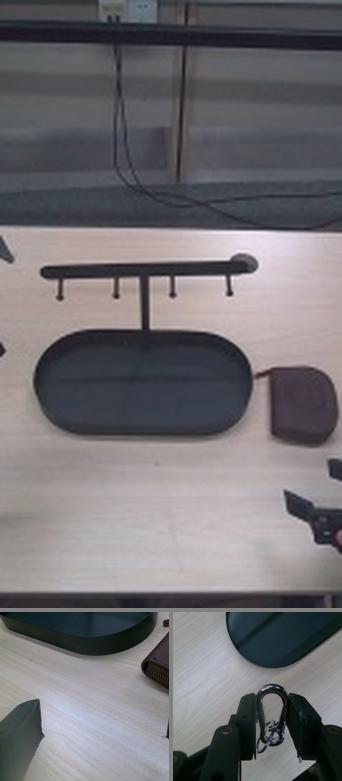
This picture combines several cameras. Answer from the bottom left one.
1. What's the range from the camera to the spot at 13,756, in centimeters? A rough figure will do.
7
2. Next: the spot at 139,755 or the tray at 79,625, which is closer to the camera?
spot at 139,755
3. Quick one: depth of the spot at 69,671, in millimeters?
223
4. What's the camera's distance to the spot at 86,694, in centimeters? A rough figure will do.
20
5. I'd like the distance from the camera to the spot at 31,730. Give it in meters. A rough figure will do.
0.08
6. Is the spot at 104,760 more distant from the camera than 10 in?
No.
